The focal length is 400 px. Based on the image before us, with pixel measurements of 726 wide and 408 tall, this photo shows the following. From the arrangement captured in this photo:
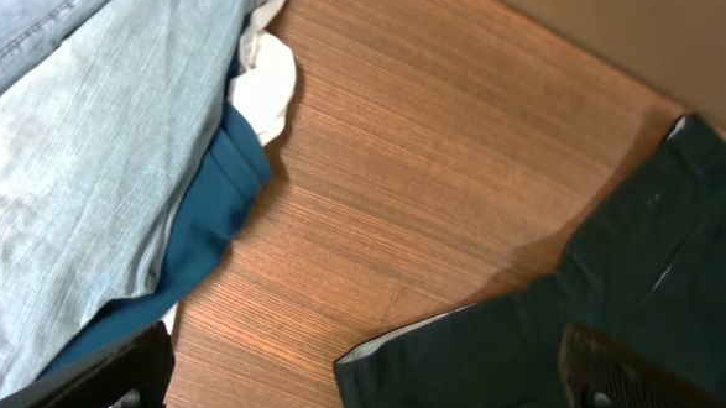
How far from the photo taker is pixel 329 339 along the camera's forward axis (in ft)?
1.110

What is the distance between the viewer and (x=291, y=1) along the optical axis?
1.171 ft

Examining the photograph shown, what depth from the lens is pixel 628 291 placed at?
0.373 metres

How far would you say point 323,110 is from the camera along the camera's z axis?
35.3cm

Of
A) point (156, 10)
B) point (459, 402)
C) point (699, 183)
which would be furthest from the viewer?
point (699, 183)

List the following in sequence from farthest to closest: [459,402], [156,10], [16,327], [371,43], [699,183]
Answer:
[699,183], [371,43], [459,402], [156,10], [16,327]

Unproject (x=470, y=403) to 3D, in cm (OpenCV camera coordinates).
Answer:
(9.0, 16.7, 33.4)

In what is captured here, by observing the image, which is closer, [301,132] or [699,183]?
[301,132]

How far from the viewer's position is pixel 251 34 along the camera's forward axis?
32.8cm

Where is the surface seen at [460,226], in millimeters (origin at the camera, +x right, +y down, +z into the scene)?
(88, 20, 360)

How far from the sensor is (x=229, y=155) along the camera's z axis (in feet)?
0.990

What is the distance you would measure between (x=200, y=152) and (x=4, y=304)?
0.162m

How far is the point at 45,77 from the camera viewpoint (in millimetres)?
292

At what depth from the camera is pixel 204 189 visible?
294 mm

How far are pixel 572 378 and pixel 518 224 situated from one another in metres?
0.294

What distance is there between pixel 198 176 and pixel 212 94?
61 mm

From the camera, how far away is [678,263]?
0.383 m

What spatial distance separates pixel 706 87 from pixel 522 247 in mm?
229

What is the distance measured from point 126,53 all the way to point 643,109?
1.536 feet

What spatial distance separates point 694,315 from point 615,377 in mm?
417

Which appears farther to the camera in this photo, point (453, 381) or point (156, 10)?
point (453, 381)

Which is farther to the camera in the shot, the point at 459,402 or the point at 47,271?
the point at 459,402

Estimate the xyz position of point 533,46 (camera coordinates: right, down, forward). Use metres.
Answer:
(0.166, -0.153, 0.383)
